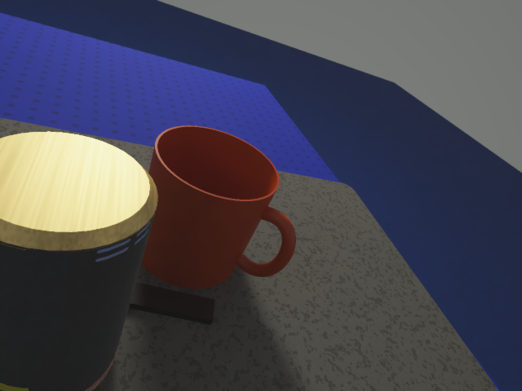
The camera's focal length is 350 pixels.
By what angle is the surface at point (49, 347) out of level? 90°
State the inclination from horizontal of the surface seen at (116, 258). 90°
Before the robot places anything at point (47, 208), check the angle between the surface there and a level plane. 0°
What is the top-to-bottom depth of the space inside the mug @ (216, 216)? 8 centimetres
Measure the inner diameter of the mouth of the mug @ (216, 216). 9 centimetres
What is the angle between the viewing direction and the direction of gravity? 58°
